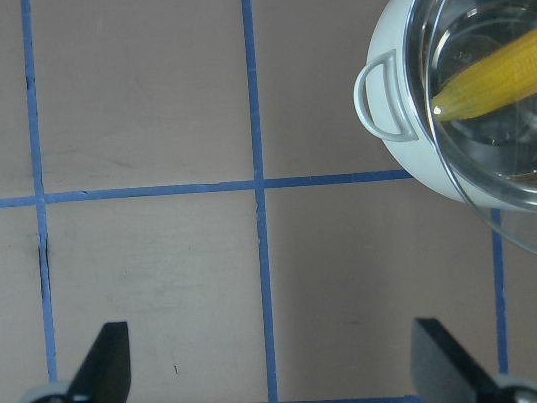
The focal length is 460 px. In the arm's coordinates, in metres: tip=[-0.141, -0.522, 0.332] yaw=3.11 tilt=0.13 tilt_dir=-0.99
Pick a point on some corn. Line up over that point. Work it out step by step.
Corn: pixel (513, 73)
Spot straight below the gripper: (265, 217)
Offset right in the picture ~ 0.206 m
Offset up in the picture ~ 0.132 m
Picture right, in the arm's axes = (cos(yaw), sin(yaw)) = (cos(3.11), sin(3.11)) = (-1.000, 0.032)
Picture up, in the arm's axes = (-sin(yaw), cos(yaw)) = (-0.032, -1.000)
Move = offset right * picture right + offset up * picture up = 0.206 * (-1.000, 0.032) + 0.132 * (-0.032, -1.000) = (-0.210, -0.125) m
Target = tip + move = (-0.141, -0.522) + (-0.210, -0.125) = (-0.351, -0.647) m
Length of the move = sqrt((-0.210)**2 + (-0.125)**2) = 0.244 m
Lined up before moving (within 0.02 m)? 0.244 >= 0.02, so no
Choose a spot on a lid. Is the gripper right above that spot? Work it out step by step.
Lid: pixel (482, 42)
Spot straight below the gripper: (265, 217)
Offset right in the picture ~ 0.203 m
Offset up in the picture ~ 0.169 m
Picture right, in the arm's axes = (cos(yaw), sin(yaw)) = (cos(3.11), sin(3.11)) = (-1.000, 0.032)
Picture up, in the arm's axes = (-sin(yaw), cos(yaw)) = (-0.032, -1.000)
Move = offset right * picture right + offset up * picture up = 0.203 * (-1.000, 0.032) + 0.169 * (-0.032, -1.000) = (-0.208, -0.163) m
Target = tip + move = (-0.141, -0.522) + (-0.208, -0.163) = (-0.349, -0.685) m
Length of the move = sqrt((-0.208)**2 + (-0.163)**2) = 0.264 m
Lined up (within 0.02 m)? 0.264 >= 0.02, so no
